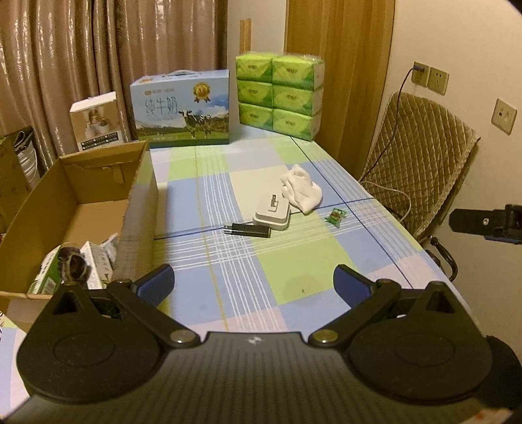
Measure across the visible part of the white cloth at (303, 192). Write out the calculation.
Real size ≈ 8.9 cm
Edges: (285, 173), (315, 206)
Apparent size = √((315 − 285)² + (206 − 173)²) = 45 px
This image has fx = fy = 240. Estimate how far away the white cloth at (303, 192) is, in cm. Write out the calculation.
Distance from the camera = focal length × real size / apparent size = 240 × 8.9 / 45 = 47.5 cm
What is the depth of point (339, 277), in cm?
12.6
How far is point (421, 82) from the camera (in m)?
0.686
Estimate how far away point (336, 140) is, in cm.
97.9
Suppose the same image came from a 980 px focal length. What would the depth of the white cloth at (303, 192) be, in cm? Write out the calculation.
Distance from the camera = focal length × real size / apparent size = 980 × 8.9 / 45 = 193.8 cm
